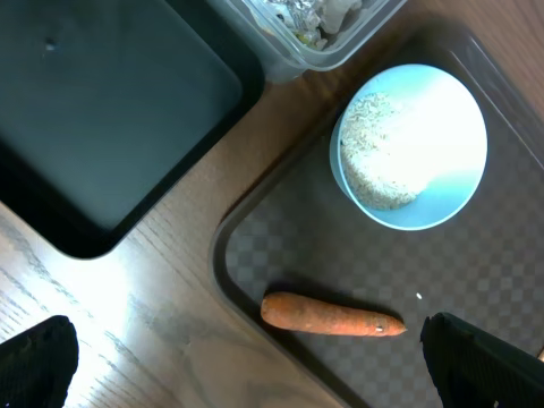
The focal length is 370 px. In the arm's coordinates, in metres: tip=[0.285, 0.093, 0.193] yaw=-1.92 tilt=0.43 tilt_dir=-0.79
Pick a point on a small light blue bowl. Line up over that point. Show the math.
Small light blue bowl: at (409, 143)
Spot straight below the gripper: (197, 230)
Error right in the image ≈ 0.172 m
Error up in the image ≈ 0.071 m
Image right, in the arm's axes = (cos(yaw), sin(yaw)) = (cos(-1.92), sin(-1.92)) = (-0.342, -0.940)
Image up, in the arm's axes = (-sin(yaw), cos(yaw)) = (0.940, -0.342)
Move = error right × image right + error up × image up = 0.172 × (-0.342, -0.940) + 0.071 × (0.940, -0.342) = (0.008, -0.186) m
Goal = tip + move = (0.285, 0.093) + (0.008, -0.186) = (0.293, -0.093) m
Distance to move = √(0.008² + (-0.186)²) = 0.186 m
Lined up to begin with (within 0.02 m)? 0.186 ≥ 0.02, so no
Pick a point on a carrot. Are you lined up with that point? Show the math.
Carrot: at (329, 315)
Spot straight below the gripper: (197, 230)
Error right in the image ≈ 0.101 m
Error up in the image ≈ -0.066 m
Image right, in the arm's axes = (cos(yaw), sin(yaw)) = (cos(-1.92), sin(-1.92)) = (-0.342, -0.940)
Image up, in the arm's axes = (-sin(yaw), cos(yaw)) = (0.940, -0.342)
Move = error right × image right + error up × image up = 0.101 × (-0.342, -0.940) + (-0.066) × (0.940, -0.342) = (-0.097, -0.072) m
Goal = tip + move = (0.285, 0.093) + (-0.097, -0.072) = (0.188, 0.021) m
Distance to move = √((-0.097)² + (-0.072)²) = 0.121 m
Lined up (within 0.02 m)? 0.121 ≥ 0.02, so no
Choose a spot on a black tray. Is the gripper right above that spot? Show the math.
Black tray: at (52, 102)
Spot straight below the gripper: (197, 230)
Error right in the image ≈ -0.105 m
Error up in the image ≈ 0.096 m
Image right, in the arm's axes = (cos(yaw), sin(yaw)) = (cos(-1.92), sin(-1.92)) = (-0.342, -0.940)
Image up, in the arm's axes = (-sin(yaw), cos(yaw)) = (0.940, -0.342)
Move = error right × image right + error up × image up = -0.105 × (-0.342, -0.940) + 0.096 × (0.940, -0.342) = (0.126, 0.066) m
Goal = tip + move = (0.285, 0.093) + (0.126, 0.066) = (0.411, 0.159) m
Distance to move = √(0.126² + 0.066²) = 0.142 m
Lined up (within 0.02 m)? 0.142 ≥ 0.02, so no
